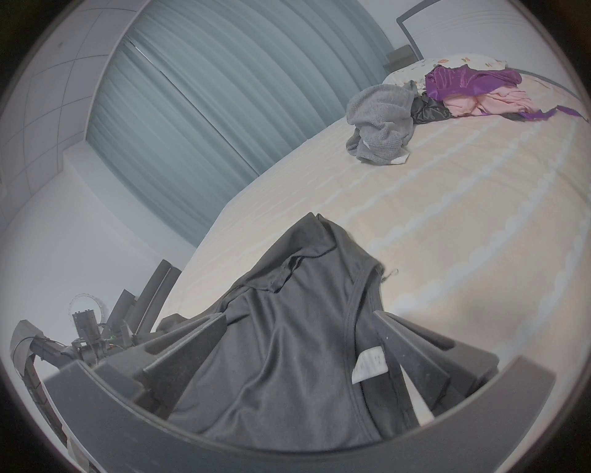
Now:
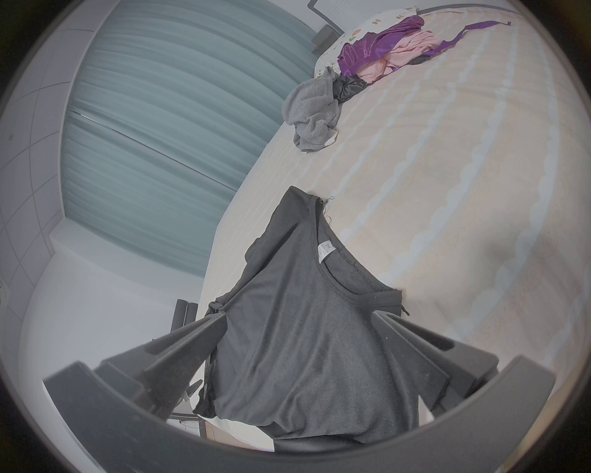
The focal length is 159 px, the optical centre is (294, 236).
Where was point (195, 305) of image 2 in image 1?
[178, 271]
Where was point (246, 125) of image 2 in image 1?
[292, 113]
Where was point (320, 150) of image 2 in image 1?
[382, 166]
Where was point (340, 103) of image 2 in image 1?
[414, 123]
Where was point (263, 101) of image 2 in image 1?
[317, 96]
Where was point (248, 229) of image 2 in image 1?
[259, 223]
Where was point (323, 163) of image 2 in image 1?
[386, 184]
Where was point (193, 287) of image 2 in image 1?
[182, 253]
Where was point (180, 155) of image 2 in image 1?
[216, 120]
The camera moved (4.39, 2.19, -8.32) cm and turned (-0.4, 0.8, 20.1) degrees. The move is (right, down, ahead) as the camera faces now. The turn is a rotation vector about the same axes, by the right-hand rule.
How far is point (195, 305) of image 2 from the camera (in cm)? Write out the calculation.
Match in image 1: (178, 271)
Lens distortion: too large to triangulate
Depth ≈ 199.8 cm
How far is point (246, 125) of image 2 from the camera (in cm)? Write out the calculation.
Match in image 1: (292, 113)
Lens distortion: too large to triangulate
Depth ≈ 120.1 cm
